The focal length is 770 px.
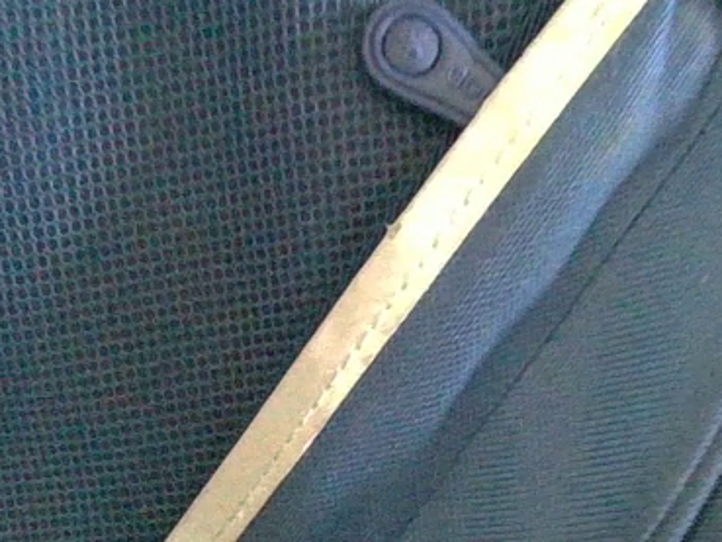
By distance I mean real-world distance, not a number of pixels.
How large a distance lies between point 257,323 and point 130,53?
0.046 metres

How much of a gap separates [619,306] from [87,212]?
0.088 meters

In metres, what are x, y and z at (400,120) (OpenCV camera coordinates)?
(0.006, -0.023, 0.120)

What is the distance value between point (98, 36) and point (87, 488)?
7.4 centimetres

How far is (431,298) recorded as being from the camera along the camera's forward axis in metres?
0.120

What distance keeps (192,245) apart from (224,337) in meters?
0.015

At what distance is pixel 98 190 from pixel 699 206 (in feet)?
0.319

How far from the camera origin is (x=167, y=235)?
0.126 m

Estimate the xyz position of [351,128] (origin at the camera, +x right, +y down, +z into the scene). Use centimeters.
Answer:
(-0.1, -2.2, 12.1)

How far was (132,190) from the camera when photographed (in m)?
0.126

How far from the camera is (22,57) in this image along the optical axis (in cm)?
12.6

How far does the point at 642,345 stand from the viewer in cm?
12.5

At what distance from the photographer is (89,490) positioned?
0.130 meters

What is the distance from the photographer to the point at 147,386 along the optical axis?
0.420ft

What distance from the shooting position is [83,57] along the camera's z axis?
12.6cm

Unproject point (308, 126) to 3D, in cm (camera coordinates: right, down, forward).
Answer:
(-0.8, -2.2, 12.1)

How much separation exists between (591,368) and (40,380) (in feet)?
0.302

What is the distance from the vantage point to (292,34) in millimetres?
120
